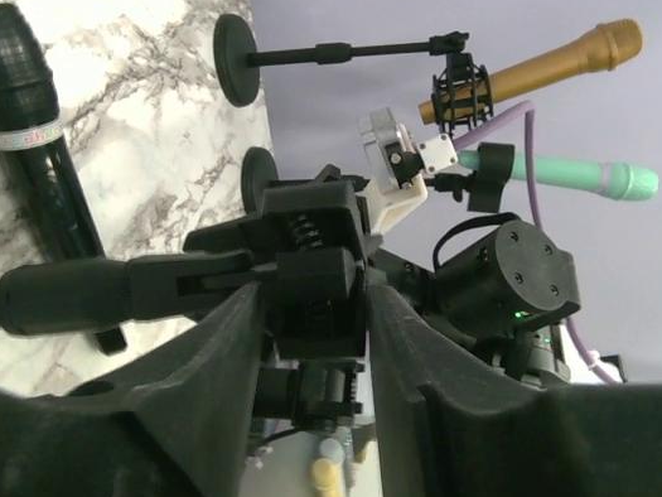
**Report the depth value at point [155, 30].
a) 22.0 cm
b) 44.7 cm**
b) 44.7 cm

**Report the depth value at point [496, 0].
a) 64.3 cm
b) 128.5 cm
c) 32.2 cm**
a) 64.3 cm

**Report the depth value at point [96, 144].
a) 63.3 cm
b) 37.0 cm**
b) 37.0 cm

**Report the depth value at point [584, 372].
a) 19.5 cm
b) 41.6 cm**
b) 41.6 cm

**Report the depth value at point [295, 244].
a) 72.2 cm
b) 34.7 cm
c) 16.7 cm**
c) 16.7 cm

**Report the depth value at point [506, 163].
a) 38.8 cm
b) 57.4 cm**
b) 57.4 cm

